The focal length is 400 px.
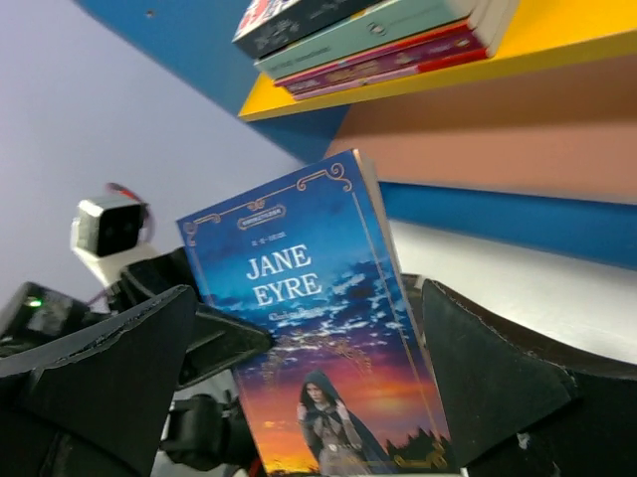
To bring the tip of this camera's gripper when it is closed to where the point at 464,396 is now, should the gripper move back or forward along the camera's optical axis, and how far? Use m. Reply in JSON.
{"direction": "back", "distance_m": 0.045}

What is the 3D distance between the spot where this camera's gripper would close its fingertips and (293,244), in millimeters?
98

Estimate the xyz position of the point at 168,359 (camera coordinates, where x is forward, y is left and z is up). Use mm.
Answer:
(124, 48, -37)

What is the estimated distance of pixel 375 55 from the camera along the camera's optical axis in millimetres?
226

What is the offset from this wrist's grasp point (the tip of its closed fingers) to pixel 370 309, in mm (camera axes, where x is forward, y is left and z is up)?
(86, -35, -22)

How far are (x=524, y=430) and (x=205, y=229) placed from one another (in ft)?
0.775

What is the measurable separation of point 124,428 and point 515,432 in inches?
3.52

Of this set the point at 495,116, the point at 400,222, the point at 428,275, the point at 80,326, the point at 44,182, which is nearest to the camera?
the point at 80,326

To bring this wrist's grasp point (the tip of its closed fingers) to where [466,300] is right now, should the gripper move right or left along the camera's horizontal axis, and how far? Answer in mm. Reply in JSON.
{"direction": "right", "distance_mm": 49}

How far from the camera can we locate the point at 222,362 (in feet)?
0.915

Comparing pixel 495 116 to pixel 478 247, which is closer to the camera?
pixel 495 116

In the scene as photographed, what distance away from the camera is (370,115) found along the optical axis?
496 millimetres

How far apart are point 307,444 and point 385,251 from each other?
0.159 m

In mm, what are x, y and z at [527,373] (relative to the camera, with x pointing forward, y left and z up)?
(71, -38, -24)

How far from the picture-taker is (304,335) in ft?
0.847

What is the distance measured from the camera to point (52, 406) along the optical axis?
0.072 meters

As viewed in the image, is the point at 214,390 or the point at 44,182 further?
the point at 214,390

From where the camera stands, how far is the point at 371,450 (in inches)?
10.24

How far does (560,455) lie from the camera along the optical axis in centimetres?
6.4

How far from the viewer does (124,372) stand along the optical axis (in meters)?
0.097

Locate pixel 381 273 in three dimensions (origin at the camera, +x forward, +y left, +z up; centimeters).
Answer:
(22.7, -3.5, -1.9)

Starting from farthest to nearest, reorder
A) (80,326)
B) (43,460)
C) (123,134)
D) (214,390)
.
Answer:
(214,390)
(123,134)
(80,326)
(43,460)

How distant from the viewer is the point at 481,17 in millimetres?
174

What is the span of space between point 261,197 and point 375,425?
165 mm

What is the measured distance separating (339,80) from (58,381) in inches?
10.03

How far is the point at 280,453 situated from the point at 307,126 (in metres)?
0.382

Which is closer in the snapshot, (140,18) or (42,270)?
(140,18)
